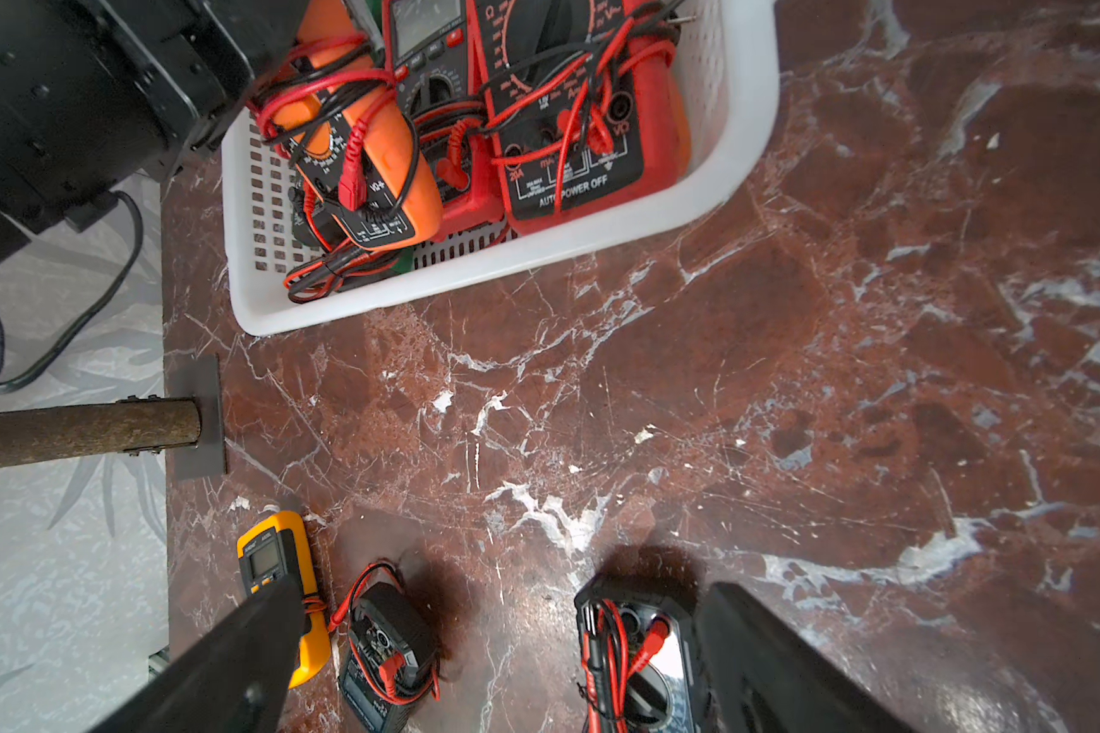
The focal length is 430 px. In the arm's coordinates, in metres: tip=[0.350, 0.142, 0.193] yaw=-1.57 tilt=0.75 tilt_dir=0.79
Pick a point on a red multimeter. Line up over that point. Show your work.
Red multimeter: at (668, 131)
Going straight down, the gripper lands at: (674, 460)
Error right in the picture ≈ 0.014 m
Error up in the picture ≈ 0.144 m
Picture right, in the arm's axes = (cos(yaw), sin(yaw)) = (cos(-1.57), sin(-1.57)) = (0.001, -1.000)
Picture up, in the arm's axes = (-sin(yaw), cos(yaw)) = (1.000, 0.001)
Move = error right × picture right + error up × picture up = 0.014 × (0.001, -1.000) + 0.144 × (1.000, 0.001) = (0.144, -0.014) m
Goal = tip + move = (0.350, 0.142) + (0.144, -0.014) = (0.494, 0.128) m
Distance to move = √(0.144² + (-0.014)²) = 0.145 m
Lined up before moving (within 0.02 m)? 0.145 ≥ 0.02, so no
